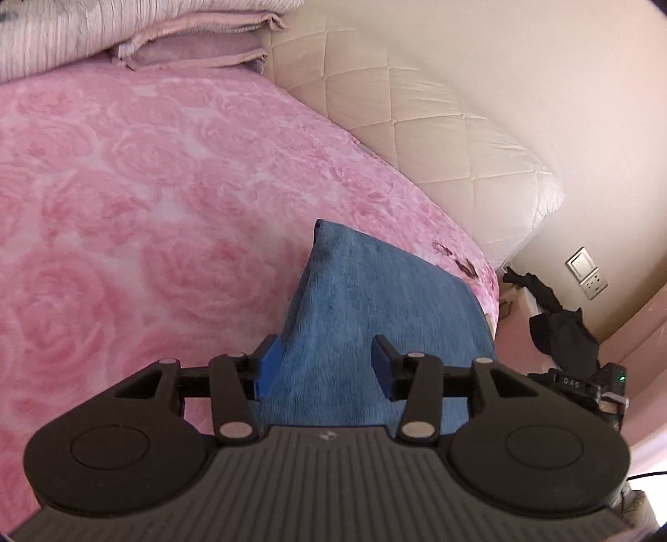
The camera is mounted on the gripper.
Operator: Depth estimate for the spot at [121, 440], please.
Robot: About 4.9 cm.
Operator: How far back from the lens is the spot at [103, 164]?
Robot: About 28.6 cm.
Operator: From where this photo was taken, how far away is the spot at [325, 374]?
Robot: About 21.1 cm.
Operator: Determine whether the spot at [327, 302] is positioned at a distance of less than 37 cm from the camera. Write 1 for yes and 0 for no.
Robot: 1
